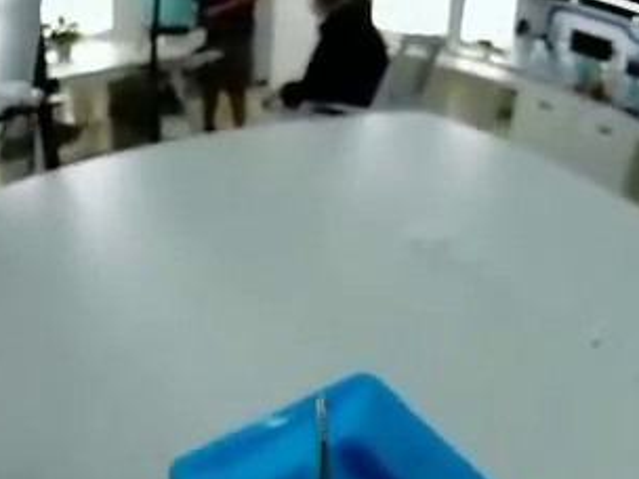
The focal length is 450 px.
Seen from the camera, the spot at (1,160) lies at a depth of 178.2 cm.
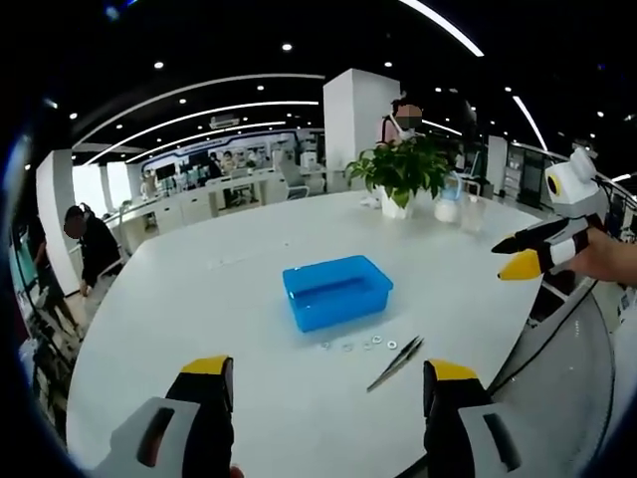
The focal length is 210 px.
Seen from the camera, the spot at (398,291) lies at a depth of 40.9 cm.
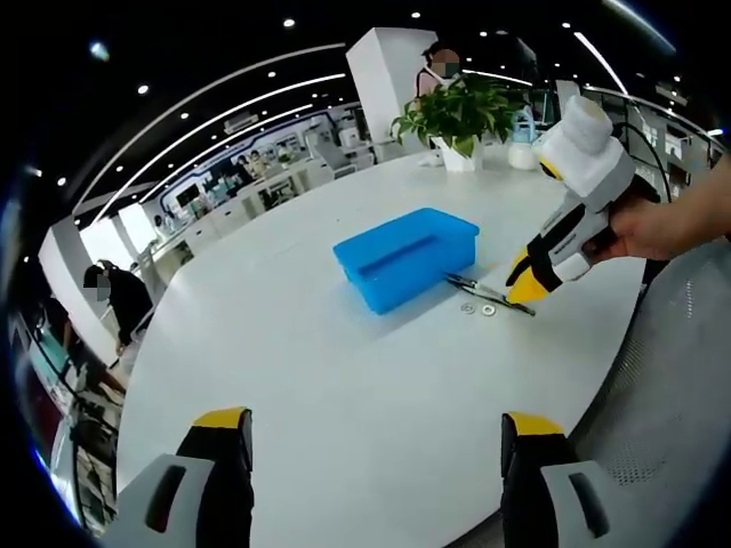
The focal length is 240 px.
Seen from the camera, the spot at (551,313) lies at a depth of 22.2 cm.
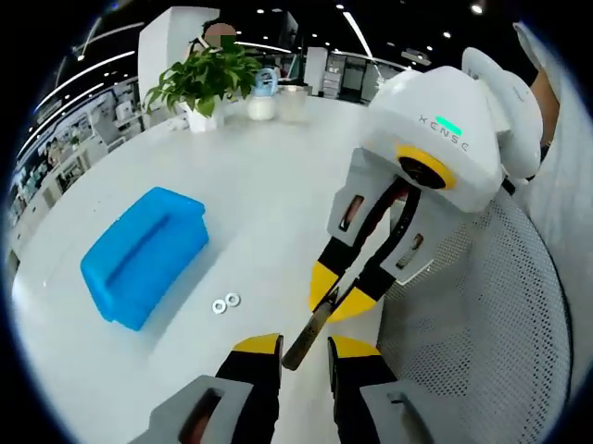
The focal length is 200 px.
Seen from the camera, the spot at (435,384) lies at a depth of 10.9 cm.
